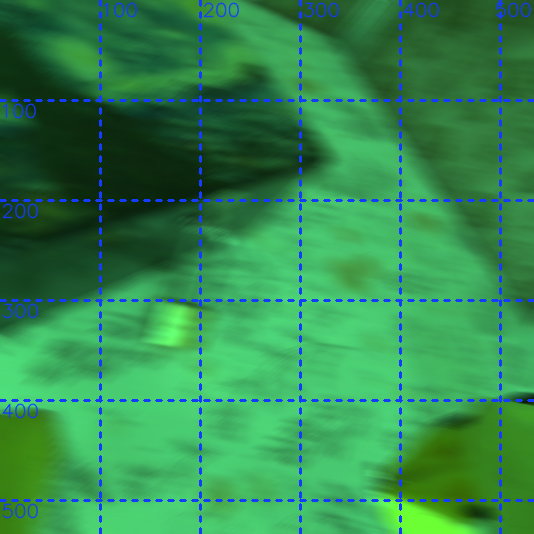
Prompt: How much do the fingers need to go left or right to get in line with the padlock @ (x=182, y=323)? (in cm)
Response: Something like 4.2 cm left.

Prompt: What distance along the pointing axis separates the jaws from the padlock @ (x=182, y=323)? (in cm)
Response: The padlock @ (x=182, y=323) is 13.8 cm ahead.

